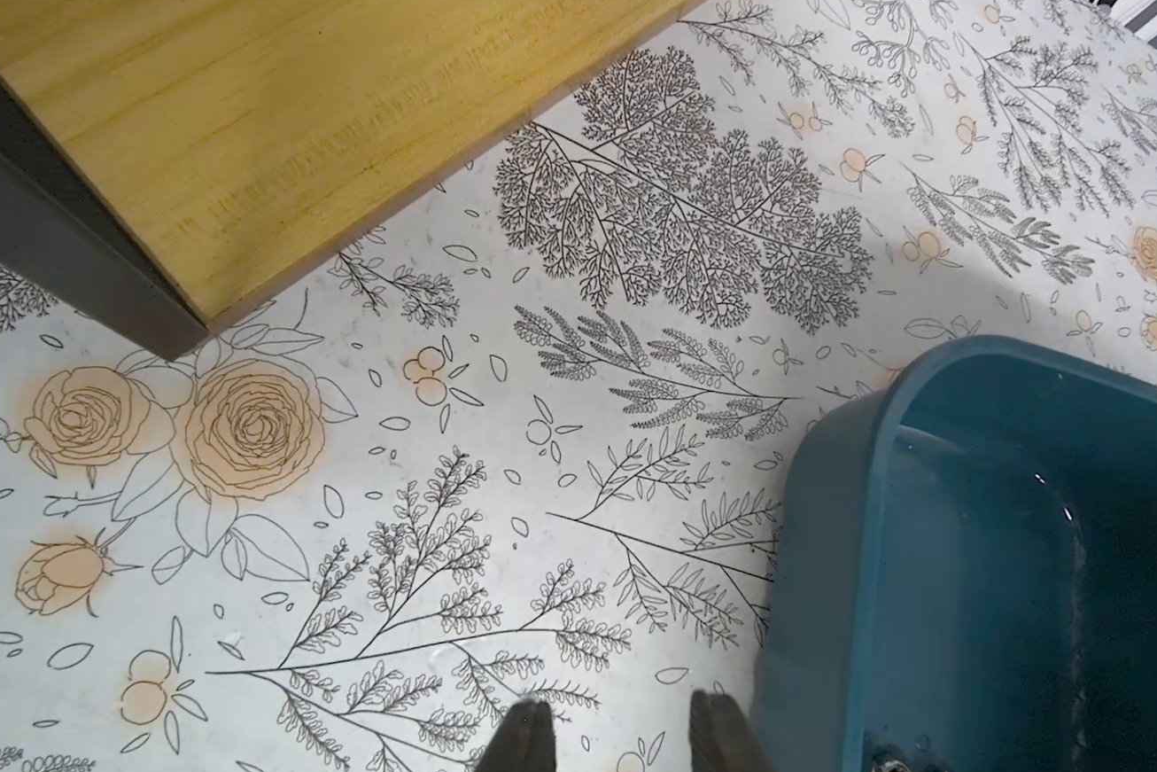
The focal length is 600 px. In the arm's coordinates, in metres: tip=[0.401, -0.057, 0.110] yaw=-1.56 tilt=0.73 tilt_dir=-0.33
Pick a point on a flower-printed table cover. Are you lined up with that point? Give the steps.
Flower-printed table cover: at (156, 618)
Spot straight below the gripper: (519, 621)
Offset right in the image ≈ -0.098 m
Offset up in the image ≈ 0.005 m
Image right, in the arm's axes = (cos(yaw), sin(yaw)) = (cos(-1.56), sin(-1.56)) = (0.011, -1.000)
Image up, in the arm's axes = (-sin(yaw), cos(yaw)) = (1.000, 0.011)
Move = offset right × image right + offset up × image up = -0.098 × (0.011, -1.000) + 0.005 × (1.000, 0.011) = (0.004, 0.098) m
New position = tip + move = (0.401, -0.057) + (0.004, 0.098) = (0.405, 0.041) m
Length of the move = √(0.004² + 0.098²) = 0.098 m
Lined up (within 0.02 m)? 0.098 ≥ 0.02, so no
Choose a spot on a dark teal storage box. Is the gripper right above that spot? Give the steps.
Dark teal storage box: at (1030, 604)
Spot straight below the gripper: (519, 621)
Offset right in the image ≈ 0.203 m
Offset up in the image ≈ -0.002 m
Image right, in the arm's axes = (cos(yaw), sin(yaw)) = (cos(-1.56), sin(-1.56)) = (0.011, -1.000)
Image up, in the arm's axes = (-sin(yaw), cos(yaw)) = (1.000, 0.011)
Move = offset right × image right + offset up × image up = 0.203 × (0.011, -1.000) + (-0.002) × (1.000, 0.011) = (0.000, -0.203) m
New position = tip + move = (0.401, -0.057) + (0.000, -0.203) = (0.401, -0.260) m
Length of the move = √(0.000² + (-0.203)²) = 0.203 m
Lined up (within 0.02 m)? 0.203 ≥ 0.02, so no
